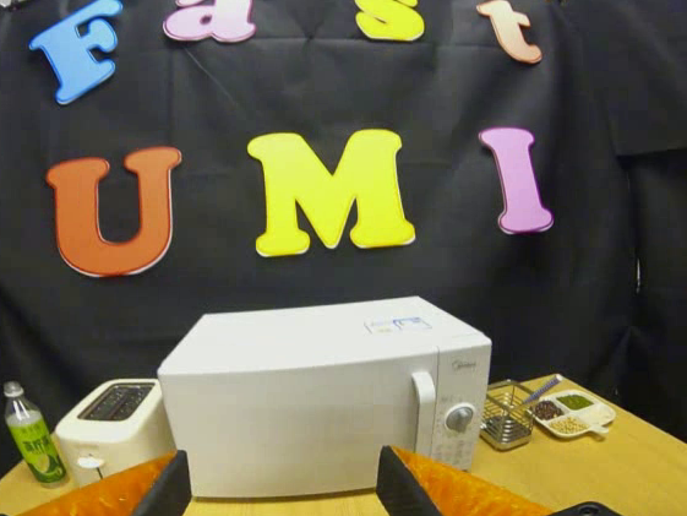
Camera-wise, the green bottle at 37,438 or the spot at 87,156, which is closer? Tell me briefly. the green bottle at 37,438
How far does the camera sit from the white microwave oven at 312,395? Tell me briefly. 398mm from the camera.
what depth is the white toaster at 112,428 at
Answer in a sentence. It's about 363mm away.
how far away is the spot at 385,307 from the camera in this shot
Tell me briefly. About 622mm from the camera.
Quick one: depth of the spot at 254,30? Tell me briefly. Close to 764mm.
